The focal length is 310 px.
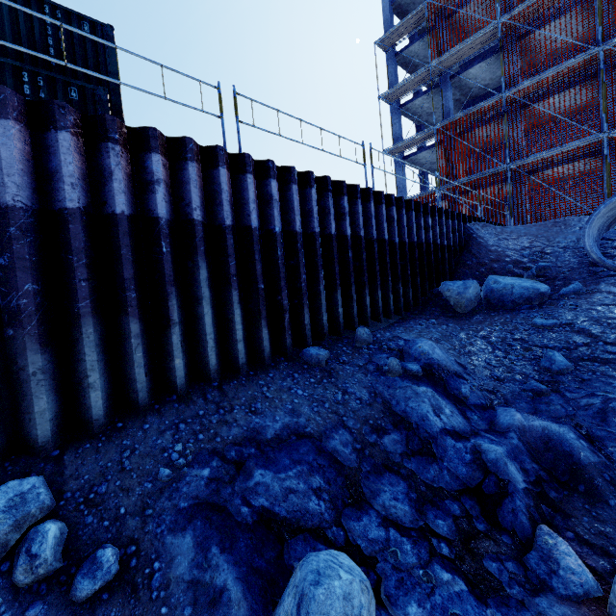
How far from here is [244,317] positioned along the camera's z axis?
526 cm

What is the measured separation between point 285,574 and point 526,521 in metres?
2.57

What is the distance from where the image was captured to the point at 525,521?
327 cm

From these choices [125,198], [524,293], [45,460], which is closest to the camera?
[45,460]

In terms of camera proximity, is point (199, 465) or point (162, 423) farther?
point (162, 423)

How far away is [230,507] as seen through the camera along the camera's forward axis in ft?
10.2

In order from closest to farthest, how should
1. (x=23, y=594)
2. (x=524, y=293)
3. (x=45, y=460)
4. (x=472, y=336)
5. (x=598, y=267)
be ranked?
(x=23, y=594)
(x=45, y=460)
(x=472, y=336)
(x=524, y=293)
(x=598, y=267)

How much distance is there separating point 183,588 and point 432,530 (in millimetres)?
2410

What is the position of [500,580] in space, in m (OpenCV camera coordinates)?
(1.77, 2.52, 2.84)

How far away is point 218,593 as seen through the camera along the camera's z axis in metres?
2.47

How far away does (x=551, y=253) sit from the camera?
1018 cm

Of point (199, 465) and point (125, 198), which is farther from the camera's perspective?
point (125, 198)

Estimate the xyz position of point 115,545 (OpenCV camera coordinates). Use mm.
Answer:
(-1735, 2133, 2770)

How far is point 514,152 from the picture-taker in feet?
56.9

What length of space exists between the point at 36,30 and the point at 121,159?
7.02 metres

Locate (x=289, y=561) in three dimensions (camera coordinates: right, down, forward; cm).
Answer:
(-17, 232, 282)

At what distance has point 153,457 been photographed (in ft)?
11.5

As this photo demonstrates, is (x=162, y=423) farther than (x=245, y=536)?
Yes

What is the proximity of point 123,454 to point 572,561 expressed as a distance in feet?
15.2

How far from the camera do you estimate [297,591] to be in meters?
2.07

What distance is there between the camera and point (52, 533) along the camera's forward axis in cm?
259

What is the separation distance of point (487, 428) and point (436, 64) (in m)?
24.6

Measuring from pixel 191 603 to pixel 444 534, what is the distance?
2.46 m
